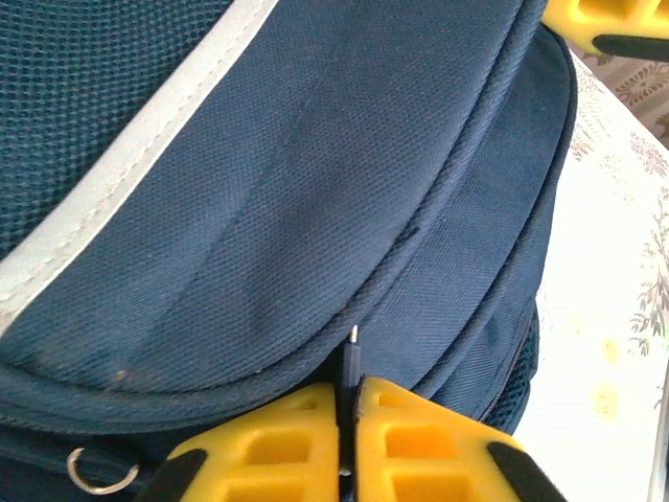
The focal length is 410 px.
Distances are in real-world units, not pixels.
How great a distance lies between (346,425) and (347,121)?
6.2cm

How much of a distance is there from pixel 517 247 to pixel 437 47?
76mm

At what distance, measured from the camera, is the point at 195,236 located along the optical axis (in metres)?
0.080

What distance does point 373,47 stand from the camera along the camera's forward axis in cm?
9.1

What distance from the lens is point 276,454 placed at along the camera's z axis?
0.232 ft

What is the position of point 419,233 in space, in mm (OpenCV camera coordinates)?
(17, -4, 86)

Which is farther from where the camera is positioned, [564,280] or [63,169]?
[564,280]

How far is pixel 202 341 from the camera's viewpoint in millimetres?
80

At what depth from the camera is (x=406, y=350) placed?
0.110 m

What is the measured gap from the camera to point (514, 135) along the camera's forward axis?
0.485 feet

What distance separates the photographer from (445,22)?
8.9cm

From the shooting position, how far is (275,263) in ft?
0.272

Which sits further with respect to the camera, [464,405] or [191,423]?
[464,405]

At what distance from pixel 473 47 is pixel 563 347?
259 millimetres

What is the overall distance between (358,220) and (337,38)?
4.3 cm

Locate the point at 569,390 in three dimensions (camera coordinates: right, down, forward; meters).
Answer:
(0.155, 0.093, 0.270)

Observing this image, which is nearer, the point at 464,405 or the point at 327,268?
the point at 327,268
